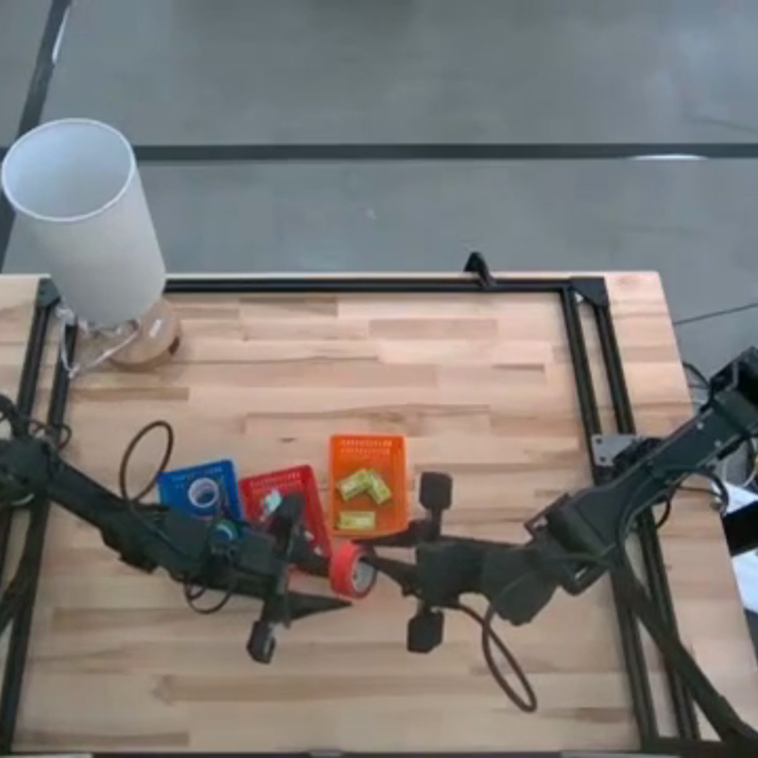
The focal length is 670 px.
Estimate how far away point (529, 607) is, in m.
0.590
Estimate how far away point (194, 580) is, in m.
0.753
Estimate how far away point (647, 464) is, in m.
0.654
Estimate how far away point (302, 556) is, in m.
0.742
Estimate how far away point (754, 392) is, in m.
0.680
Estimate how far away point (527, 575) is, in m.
0.598
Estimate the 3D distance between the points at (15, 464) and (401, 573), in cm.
41.0
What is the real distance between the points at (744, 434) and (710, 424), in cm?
2.9
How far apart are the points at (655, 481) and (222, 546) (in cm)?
45.6
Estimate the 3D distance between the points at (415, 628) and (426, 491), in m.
0.140
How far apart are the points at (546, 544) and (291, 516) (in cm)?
27.3
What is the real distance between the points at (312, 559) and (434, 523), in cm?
14.1
